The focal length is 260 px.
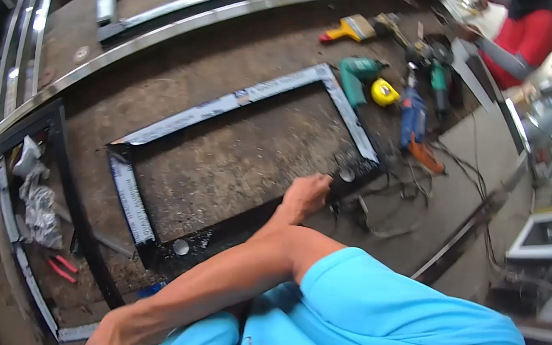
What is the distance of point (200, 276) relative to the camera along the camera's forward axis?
0.247m

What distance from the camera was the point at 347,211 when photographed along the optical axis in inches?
57.62

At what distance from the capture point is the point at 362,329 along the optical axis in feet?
0.608

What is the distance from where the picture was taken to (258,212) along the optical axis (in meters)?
0.620

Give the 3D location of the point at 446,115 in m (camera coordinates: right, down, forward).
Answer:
(0.601, -0.184, 0.737)

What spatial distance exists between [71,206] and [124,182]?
0.188 m

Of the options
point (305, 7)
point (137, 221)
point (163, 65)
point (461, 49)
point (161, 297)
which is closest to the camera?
point (161, 297)

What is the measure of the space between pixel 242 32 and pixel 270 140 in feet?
1.160

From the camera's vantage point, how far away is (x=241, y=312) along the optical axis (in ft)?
0.978

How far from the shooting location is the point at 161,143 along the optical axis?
24.07 inches

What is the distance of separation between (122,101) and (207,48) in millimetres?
297

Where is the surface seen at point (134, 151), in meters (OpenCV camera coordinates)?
(-0.368, -0.048, 0.588)

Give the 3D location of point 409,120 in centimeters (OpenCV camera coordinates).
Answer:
(40.1, -14.6, 67.7)

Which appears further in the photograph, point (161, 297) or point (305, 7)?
point (305, 7)

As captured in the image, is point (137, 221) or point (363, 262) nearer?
point (363, 262)

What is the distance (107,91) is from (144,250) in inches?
18.19

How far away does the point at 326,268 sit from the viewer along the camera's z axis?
252 mm

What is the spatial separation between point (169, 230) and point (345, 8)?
3.050 ft

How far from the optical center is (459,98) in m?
0.776

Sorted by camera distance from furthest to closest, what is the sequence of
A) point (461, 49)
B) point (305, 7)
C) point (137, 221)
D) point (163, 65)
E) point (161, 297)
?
point (461, 49)
point (305, 7)
point (163, 65)
point (137, 221)
point (161, 297)

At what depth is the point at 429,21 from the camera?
0.846 m

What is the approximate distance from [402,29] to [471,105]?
1.413 feet

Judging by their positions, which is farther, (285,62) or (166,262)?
(285,62)
